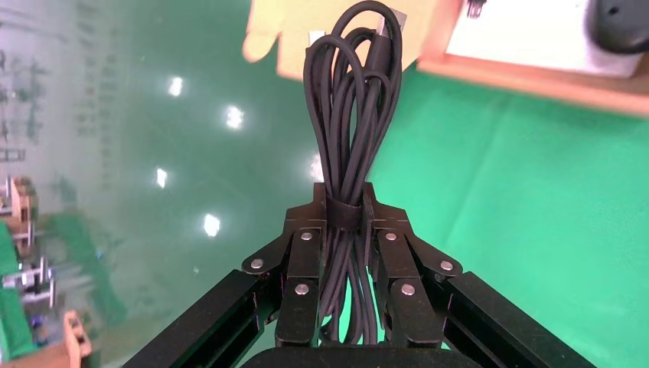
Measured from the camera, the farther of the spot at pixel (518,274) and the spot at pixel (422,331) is the spot at pixel (518,274).
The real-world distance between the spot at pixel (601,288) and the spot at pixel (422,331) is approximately 276 mm.
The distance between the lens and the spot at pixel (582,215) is 268 mm.
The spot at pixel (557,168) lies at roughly 274 mm from the camera.
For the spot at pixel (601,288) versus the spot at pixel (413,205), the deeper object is the spot at pixel (413,205).
